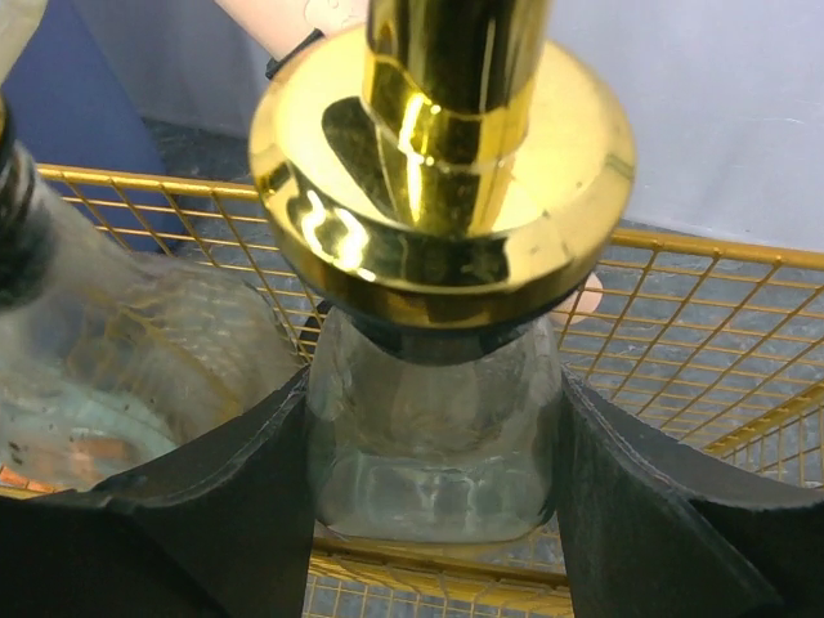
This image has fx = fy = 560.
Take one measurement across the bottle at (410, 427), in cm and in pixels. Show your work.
Actual size ≈ 4.9 cm
Edge pixels: (311, 424), (555, 433)
Size in pixels = √((555 - 311)² + (433 - 424)²) = 244 px
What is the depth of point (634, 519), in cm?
7.4
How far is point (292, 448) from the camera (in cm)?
10.4
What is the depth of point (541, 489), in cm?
11.4
